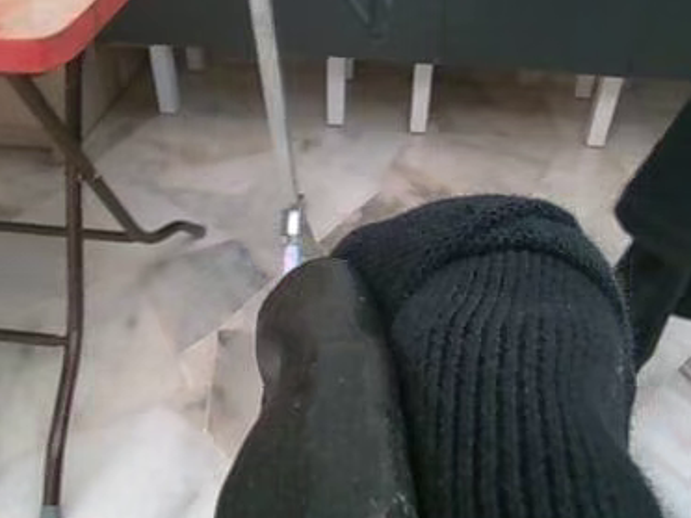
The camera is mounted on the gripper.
Give me the depth of the surface at (522,336). In m, please. Tell me briefly.
Roughly 0.071 m.
Guess how far the surface at (405,411) is from the lens. In m, please. Tell me briefly.
Estimated at 0.068 m.
Depth-wise, how much farther is the surface at (411,142) than the surface at (244,210), in m? Answer in a sentence.
The surface at (411,142) sits 0.232 m further back.
Judging from the image, how far is the surface at (405,411) from the surface at (530,323), in m? Tell me briefly.
roughly 0.015 m
The surface at (417,225) — depth, in m? Tell me briefly.
Close to 0.097 m.
What is the distance between the camera and the surface at (400,455), in m? Tell me briefly.
Estimated at 0.064 m.
